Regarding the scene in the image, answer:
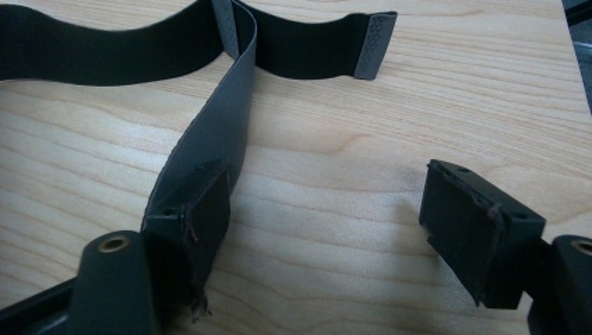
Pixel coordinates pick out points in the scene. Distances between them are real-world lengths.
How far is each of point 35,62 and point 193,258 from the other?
13.2 centimetres

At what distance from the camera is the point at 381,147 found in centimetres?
12.2

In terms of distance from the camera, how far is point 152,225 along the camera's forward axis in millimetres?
61

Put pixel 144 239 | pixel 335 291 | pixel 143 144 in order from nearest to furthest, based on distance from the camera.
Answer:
pixel 144 239 → pixel 335 291 → pixel 143 144

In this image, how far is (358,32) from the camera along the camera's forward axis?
0.388ft

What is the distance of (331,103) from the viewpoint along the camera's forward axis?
13.2 cm

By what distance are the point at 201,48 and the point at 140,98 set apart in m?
0.04

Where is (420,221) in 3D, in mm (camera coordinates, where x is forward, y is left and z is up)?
(105, -44, -19)

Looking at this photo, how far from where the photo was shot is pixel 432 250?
0.335 feet

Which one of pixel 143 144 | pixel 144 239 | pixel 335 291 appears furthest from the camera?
pixel 143 144

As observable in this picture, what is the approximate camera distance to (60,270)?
0.10 meters

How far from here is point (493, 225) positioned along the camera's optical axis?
2.53 inches

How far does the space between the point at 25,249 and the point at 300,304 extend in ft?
0.31

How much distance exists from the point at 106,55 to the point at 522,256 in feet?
0.51

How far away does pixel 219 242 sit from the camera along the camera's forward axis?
0.265ft

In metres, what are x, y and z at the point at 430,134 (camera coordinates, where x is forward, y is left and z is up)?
(0.125, -0.056, 0.013)

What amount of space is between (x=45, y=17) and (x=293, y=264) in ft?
0.44

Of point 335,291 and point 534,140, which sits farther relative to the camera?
point 534,140

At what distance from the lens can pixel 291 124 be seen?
127 mm

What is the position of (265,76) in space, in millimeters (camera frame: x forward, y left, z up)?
(140, 14, 42)

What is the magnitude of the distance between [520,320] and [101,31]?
0.17m

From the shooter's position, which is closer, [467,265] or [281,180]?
[467,265]
